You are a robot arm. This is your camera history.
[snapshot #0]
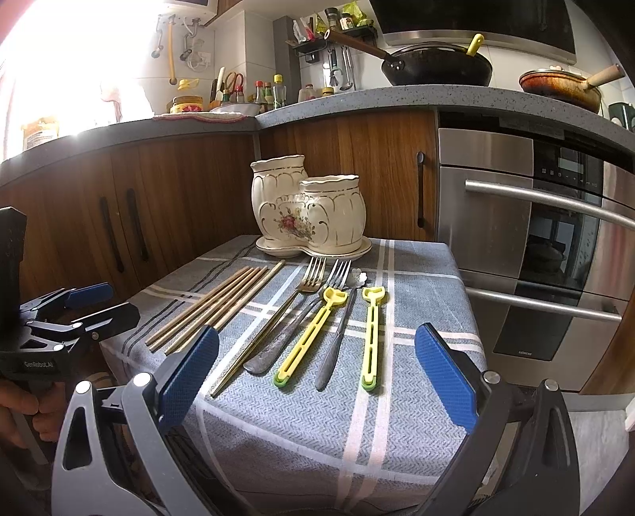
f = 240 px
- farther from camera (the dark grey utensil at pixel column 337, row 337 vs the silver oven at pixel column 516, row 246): The silver oven.
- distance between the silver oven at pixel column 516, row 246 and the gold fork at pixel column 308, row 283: 41.8 cm.
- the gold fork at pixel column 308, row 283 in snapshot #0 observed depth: 29.4 cm.
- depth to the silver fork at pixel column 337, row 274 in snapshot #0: 29.8 cm.
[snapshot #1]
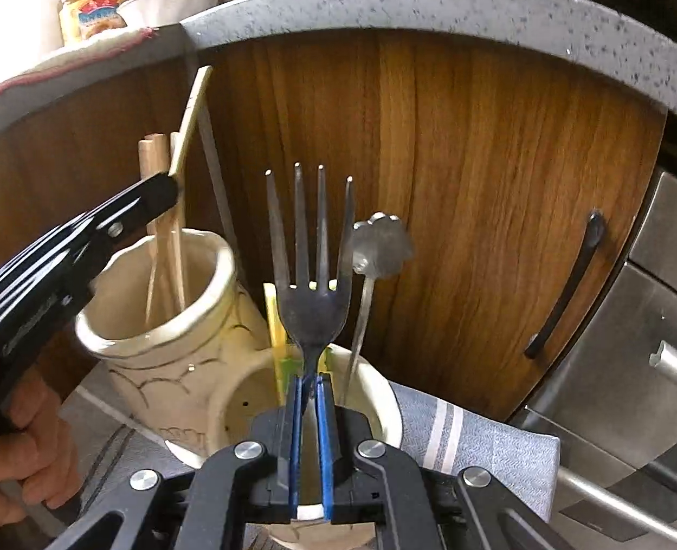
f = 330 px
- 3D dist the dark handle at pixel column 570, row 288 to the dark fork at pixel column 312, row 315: 19.9 cm.
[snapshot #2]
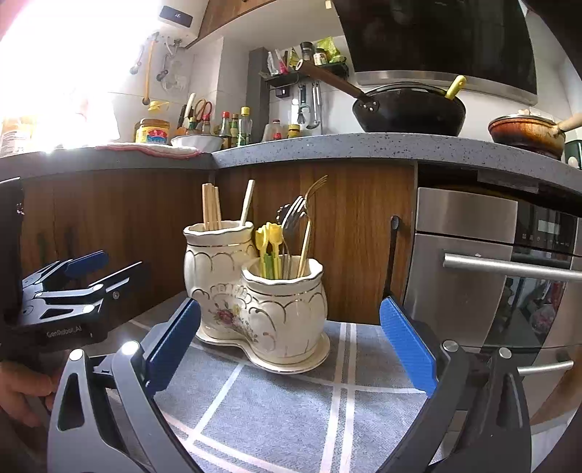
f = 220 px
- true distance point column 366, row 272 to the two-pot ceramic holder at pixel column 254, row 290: 26.1 cm.
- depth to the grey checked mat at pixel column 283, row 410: 16.5 cm.
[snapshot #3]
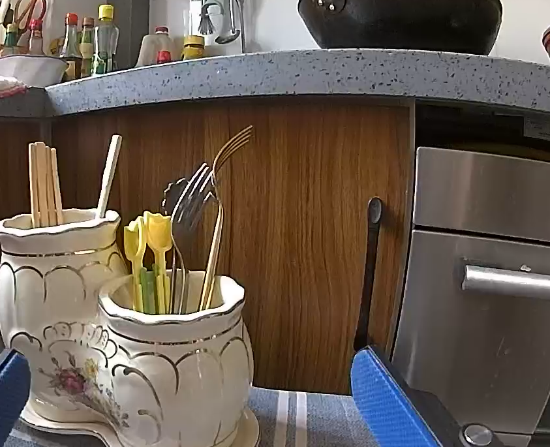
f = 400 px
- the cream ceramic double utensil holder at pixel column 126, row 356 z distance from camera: 17.9 cm.
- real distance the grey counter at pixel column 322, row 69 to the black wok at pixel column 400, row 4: 24.9 cm.
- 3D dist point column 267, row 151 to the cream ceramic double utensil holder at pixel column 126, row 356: 27.2 cm.
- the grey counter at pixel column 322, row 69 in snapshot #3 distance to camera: 34.6 cm.
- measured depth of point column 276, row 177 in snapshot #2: 45.0 cm.
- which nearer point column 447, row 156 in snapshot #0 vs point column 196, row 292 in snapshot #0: Point column 196, row 292 in snapshot #0.
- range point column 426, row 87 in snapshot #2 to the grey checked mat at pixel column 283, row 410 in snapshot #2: 65.5 cm.
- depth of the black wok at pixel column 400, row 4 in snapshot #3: 47.8 cm.
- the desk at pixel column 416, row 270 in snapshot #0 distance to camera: 30.4 cm.
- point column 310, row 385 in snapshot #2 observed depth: 19.8 cm.
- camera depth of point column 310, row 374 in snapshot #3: 42.2 cm.
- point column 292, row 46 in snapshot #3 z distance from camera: 93.4 cm.
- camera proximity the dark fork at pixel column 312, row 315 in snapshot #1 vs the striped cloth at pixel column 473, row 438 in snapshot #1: The dark fork.
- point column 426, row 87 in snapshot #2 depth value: 36.9 cm.
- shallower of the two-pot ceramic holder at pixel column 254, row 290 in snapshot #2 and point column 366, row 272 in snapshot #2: The two-pot ceramic holder at pixel column 254, row 290 in snapshot #2.
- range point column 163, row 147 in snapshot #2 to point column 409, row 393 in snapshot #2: 55.8 cm.
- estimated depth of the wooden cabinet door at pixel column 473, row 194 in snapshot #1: 24.3 cm.
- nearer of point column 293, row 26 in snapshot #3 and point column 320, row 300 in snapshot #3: Point column 320, row 300 in snapshot #3.
